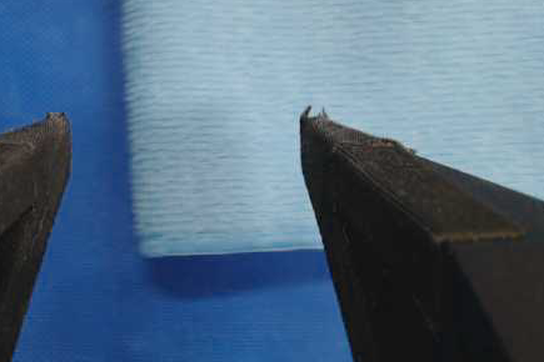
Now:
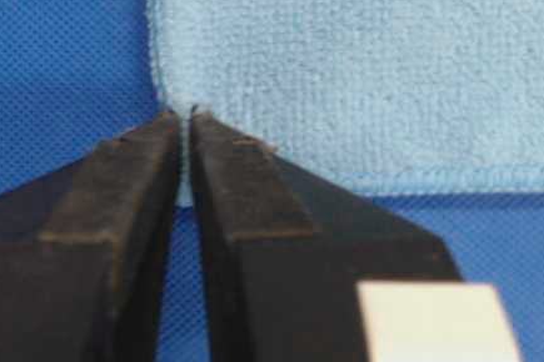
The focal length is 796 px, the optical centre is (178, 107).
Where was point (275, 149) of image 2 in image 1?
moved
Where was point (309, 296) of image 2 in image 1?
on the gripper
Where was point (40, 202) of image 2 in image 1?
on the gripper
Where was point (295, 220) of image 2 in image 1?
on the gripper
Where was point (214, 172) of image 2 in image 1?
on the gripper
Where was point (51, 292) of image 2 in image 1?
on the gripper
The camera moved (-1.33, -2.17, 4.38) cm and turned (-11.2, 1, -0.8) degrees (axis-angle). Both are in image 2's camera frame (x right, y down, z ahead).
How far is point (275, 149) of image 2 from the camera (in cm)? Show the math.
Same point in image 1: it moved, so can't triangulate
Depth ≈ 15.9 cm
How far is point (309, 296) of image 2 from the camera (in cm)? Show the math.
Same point in image 1: it moves with the camera, so can't triangulate
Depth ≈ 7.8 cm
